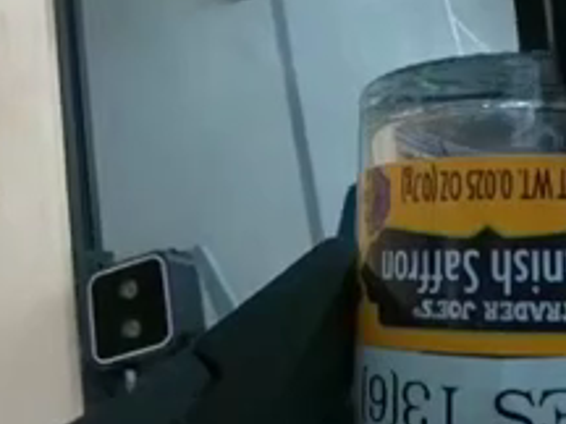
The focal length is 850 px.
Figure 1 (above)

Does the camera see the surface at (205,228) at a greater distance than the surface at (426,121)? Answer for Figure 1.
yep
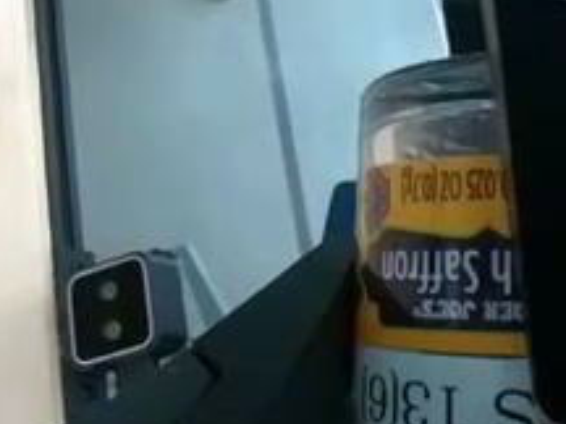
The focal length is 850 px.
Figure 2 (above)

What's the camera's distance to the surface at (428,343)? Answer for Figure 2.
The range from the camera to the surface at (428,343) is 77 mm.
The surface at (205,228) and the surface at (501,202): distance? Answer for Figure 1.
The distance from the surface at (205,228) to the surface at (501,202) is 1859 mm.
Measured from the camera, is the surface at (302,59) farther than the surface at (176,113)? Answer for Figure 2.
yep
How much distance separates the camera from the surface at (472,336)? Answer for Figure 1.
The range from the camera to the surface at (472,336) is 76 mm.
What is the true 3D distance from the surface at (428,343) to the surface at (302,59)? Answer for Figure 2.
A straight line from the surface at (428,343) to the surface at (302,59) would be 2606 mm long.
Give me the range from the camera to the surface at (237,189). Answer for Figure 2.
The surface at (237,189) has a depth from the camera of 2130 mm.
